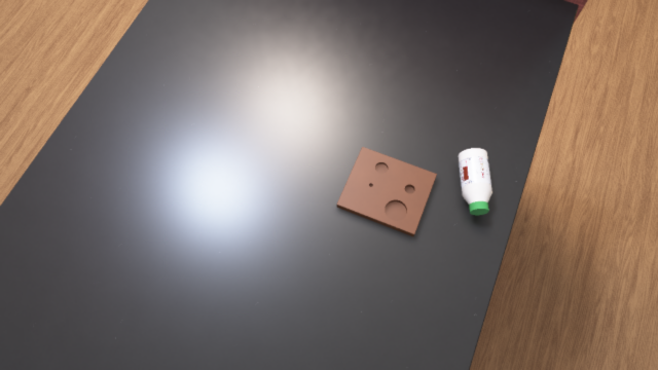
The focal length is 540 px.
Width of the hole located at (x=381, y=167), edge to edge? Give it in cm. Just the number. 2
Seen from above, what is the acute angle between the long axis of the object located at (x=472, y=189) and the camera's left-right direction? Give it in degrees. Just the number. 90
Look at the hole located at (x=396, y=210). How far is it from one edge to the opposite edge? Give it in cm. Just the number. 4
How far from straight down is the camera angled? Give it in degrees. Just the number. 24
